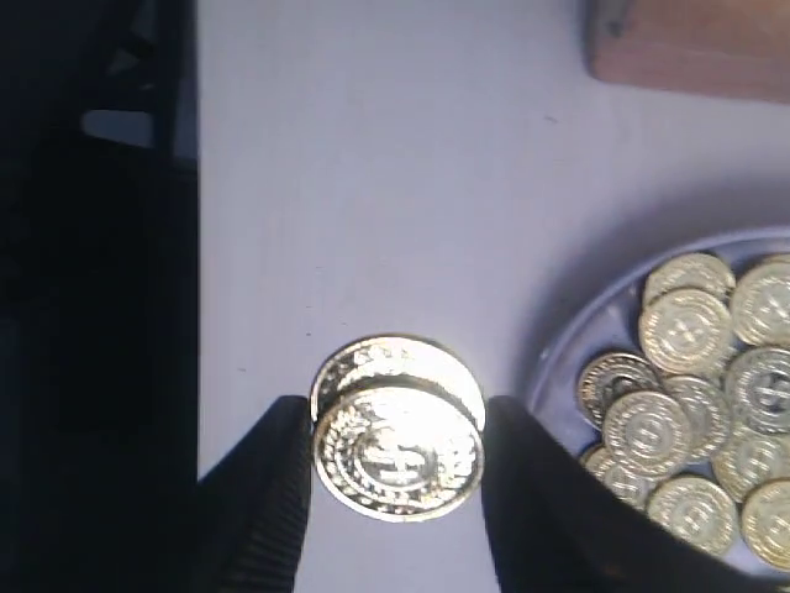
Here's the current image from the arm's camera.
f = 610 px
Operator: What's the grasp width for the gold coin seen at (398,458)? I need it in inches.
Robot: around 1.2 in
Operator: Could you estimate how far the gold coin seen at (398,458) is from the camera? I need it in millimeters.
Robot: around 114 mm
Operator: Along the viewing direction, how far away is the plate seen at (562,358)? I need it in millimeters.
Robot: around 249 mm
